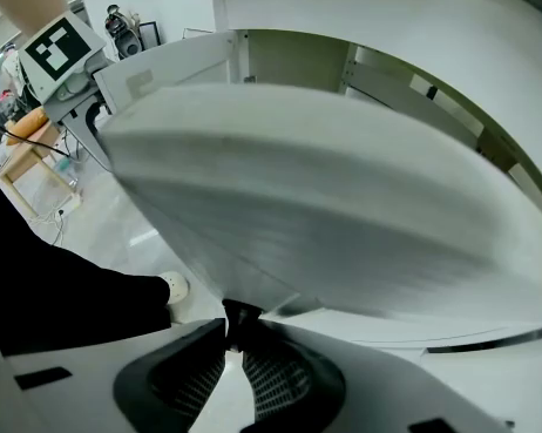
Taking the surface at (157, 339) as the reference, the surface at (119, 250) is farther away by 57.2 cm.
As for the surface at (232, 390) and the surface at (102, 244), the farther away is the surface at (102, 244).
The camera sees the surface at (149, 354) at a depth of 4.8 cm.
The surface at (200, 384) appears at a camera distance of 6.5 cm.
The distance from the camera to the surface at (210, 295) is 59.6 cm.
